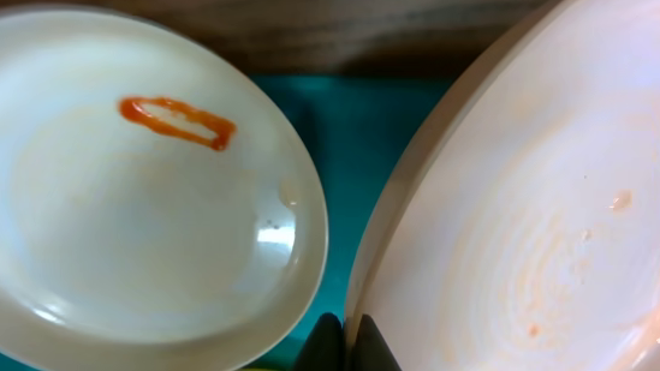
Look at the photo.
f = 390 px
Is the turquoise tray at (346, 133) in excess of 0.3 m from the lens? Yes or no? No.
